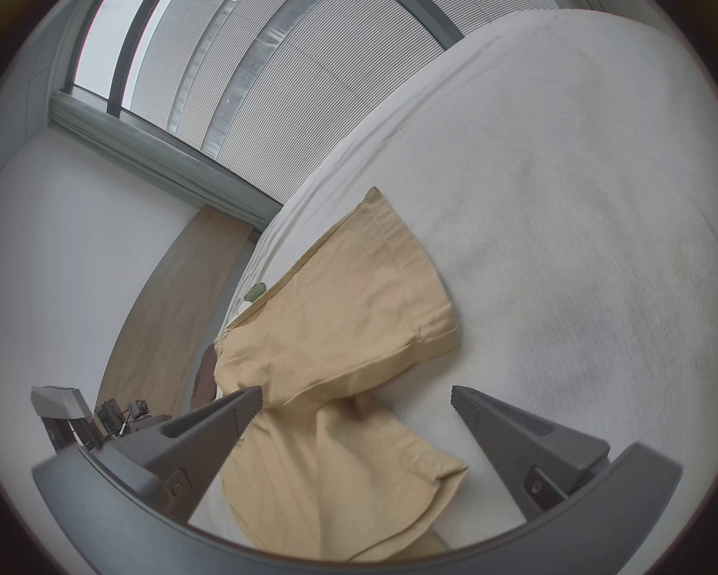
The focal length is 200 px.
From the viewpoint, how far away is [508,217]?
0.356 feet

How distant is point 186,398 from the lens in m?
0.68

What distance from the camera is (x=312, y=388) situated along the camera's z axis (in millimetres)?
118

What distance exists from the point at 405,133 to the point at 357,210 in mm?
177

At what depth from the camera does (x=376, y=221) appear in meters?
0.23

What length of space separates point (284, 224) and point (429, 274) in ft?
2.43

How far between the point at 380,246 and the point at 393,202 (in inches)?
2.61

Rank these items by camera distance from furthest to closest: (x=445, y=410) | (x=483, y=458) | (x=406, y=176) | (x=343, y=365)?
(x=406, y=176) → (x=343, y=365) → (x=445, y=410) → (x=483, y=458)

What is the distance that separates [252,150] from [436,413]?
1.46 metres

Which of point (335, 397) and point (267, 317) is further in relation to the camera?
point (267, 317)

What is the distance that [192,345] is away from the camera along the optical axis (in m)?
0.79

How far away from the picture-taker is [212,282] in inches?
39.01

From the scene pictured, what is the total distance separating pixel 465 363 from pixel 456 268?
0.06 meters

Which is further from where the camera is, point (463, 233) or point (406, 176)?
point (406, 176)

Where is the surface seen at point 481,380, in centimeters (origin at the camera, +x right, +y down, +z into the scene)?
(6.1, 4.6, 8.5)

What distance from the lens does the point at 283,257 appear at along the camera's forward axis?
507 millimetres

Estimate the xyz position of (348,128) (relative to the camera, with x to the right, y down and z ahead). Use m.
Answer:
(-0.054, -0.849, 0.919)

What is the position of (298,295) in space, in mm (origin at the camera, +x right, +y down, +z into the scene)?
(-85, 11, 279)

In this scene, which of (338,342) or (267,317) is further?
(267,317)

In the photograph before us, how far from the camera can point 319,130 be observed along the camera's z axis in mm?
928

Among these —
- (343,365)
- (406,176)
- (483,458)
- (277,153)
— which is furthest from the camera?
(277,153)

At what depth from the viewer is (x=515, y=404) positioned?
0.07 meters

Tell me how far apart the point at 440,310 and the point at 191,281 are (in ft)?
4.10
